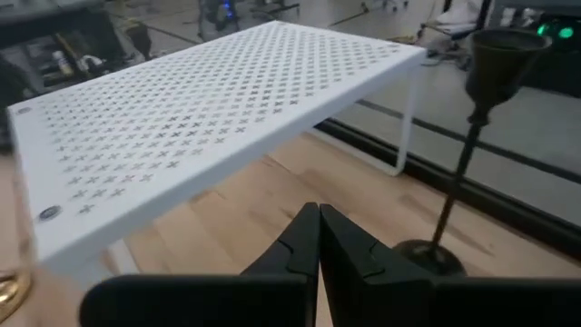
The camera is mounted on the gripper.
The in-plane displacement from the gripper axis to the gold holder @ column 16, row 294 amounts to 11.1 in to the left and 6.6 in down.
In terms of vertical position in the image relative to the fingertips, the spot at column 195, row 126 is further up.
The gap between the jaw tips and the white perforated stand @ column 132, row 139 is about 6.2 in.
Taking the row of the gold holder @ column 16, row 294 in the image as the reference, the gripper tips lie above it.
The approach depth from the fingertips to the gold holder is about 5.2 in.
